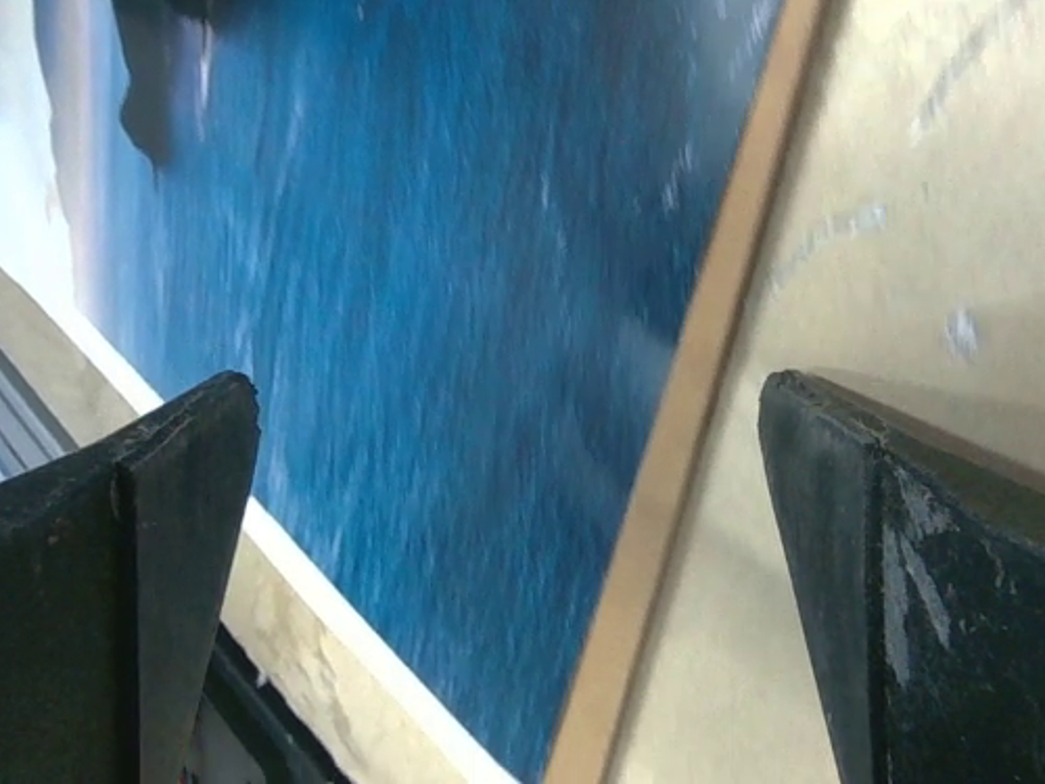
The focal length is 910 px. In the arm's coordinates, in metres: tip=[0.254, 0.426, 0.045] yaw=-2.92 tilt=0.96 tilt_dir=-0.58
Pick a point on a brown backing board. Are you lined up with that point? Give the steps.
Brown backing board: at (584, 743)
Going straight down, the gripper lands at: (624, 348)
Error right in the image: about -0.010 m
Error up in the image: about -0.097 m
Image right, in the arm's axes = (cos(yaw), sin(yaw)) = (cos(-2.92), sin(-2.92)) = (-0.976, -0.220)
Image up, in the arm's axes = (-sin(yaw), cos(yaw)) = (0.220, -0.976)
Move = error right * image right + error up * image up = -0.010 * (-0.976, -0.220) + (-0.097) * (0.220, -0.976) = (-0.012, 0.097) m
Goal = tip + move = (0.254, 0.426) + (-0.012, 0.097) = (0.242, 0.523) m
Length of the move = sqrt((-0.012)^2 + 0.097^2) = 0.098 m
Lined up (within 0.02 m)? 0.098 >= 0.02, so no
